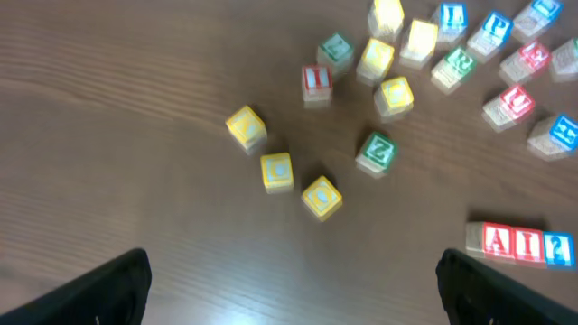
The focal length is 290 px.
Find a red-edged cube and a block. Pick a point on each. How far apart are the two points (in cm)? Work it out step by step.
Red-edged cube: at (528, 237), depth ≈ 28.8 cm
Block: at (321, 197), depth ≈ 29.2 cm
Gap across the image ≈ 20.9 cm
Depth gap = 29.2 − 28.8 = 0.4 cm
Total distance = √(gap across the image² + depth gap²) = √(20.9² + 0.4²) = 20.9 cm
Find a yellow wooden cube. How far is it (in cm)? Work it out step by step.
Pixel: (246, 125)
Edge pixels: (234, 113), (259, 143)
Size in pixels = √((259 − 234)² + (143 − 113)²) = 39 px
True size ≈ 4.2 cm
Distance from the camera = focal length × true size ÷ size in pixels = 290 × 4.2 ÷ 39 = 31.2 cm
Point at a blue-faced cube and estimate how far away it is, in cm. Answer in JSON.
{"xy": [553, 141], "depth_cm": 31.5}
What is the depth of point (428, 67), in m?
0.357
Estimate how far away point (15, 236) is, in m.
0.307
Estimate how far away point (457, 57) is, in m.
0.327
